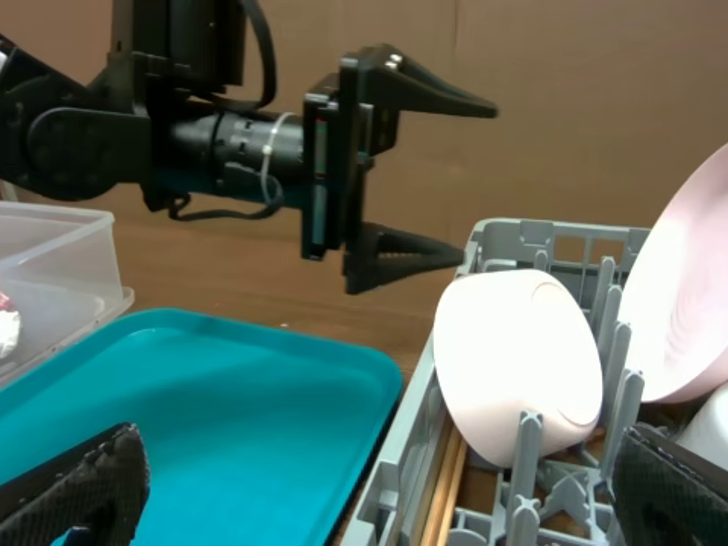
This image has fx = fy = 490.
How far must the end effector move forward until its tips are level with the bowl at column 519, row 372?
0.127 metres.

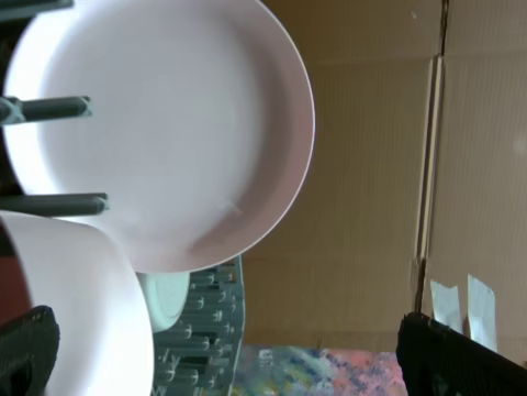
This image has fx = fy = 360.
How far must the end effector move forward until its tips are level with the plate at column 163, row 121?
0.158 metres.

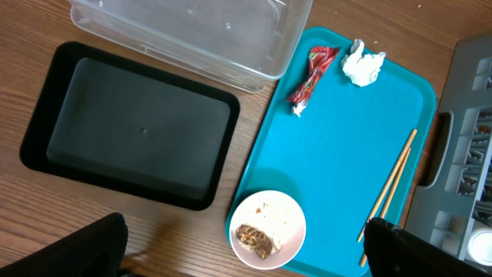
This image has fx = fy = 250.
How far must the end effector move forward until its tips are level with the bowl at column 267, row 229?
0.232 metres.

